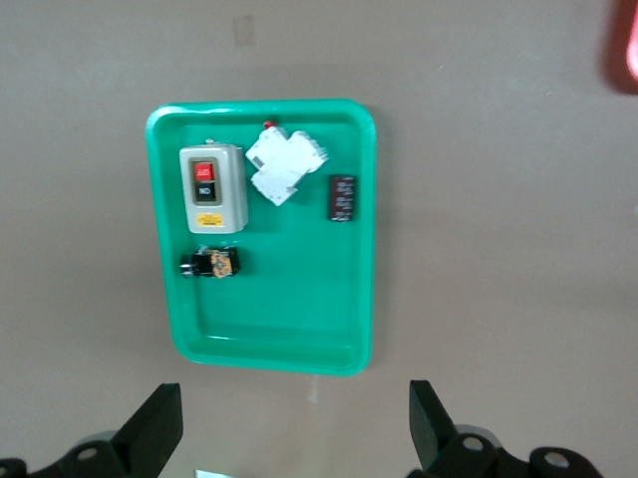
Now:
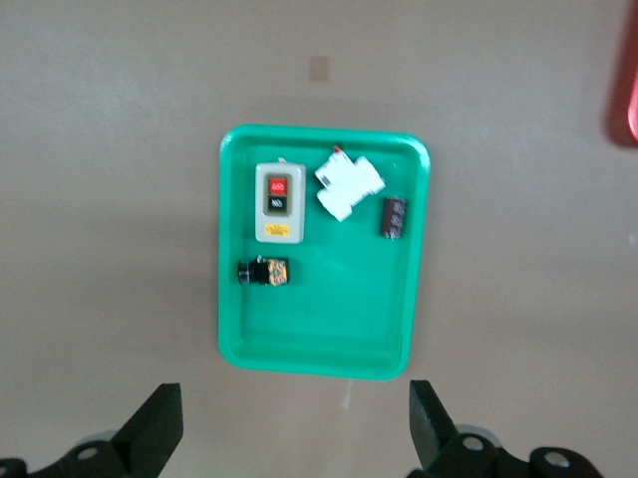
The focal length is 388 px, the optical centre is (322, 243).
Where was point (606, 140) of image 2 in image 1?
[604, 86]
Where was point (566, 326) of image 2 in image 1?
[559, 315]
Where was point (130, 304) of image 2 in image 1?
[88, 299]
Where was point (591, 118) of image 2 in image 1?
[582, 58]
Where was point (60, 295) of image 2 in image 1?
[24, 292]
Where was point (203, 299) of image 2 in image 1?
[157, 292]
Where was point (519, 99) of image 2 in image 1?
[486, 42]
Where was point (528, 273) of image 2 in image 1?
[509, 255]
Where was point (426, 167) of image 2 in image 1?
[371, 138]
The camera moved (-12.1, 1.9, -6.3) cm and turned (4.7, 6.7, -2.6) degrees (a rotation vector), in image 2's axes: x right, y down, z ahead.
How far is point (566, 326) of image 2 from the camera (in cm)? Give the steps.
Same point in image 1: (559, 315)
Lens distortion: small
With the camera's turn undone = (559, 315) rotated by (-4.7, -6.7, 2.6) degrees = (500, 352)
Parallax in x = 500 - 566 = -66 px
Pixels from centre = 500 - 322 = 178 px
Depth = (focal length * move right - pixels from centre * move ahead) / parallax = (388 * (-12.1) - 178 * (-6.3)) / (-66) = (-4694.8 - (-1121.4)) / (-66) = -3573.4 / (-66) = 54.1 cm
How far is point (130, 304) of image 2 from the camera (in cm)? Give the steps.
Same point in image 1: (88, 299)
Lens distortion: small
With the camera's turn undone = (88, 299) rotated by (-4.7, -6.7, 2.6) degrees = (13, 325)
Parallax in x = 13 - 130 = -117 px
Pixels from centre = 13 - 322 = -309 px
Depth = (focal length * move right - pixels from centre * move ahead) / parallax = (388 * (-12.1) - (-309) * (-6.3)) / (-117) = (-4694.8 - 1946.7) / (-117) = -6641.5 / (-117) = 56.8 cm
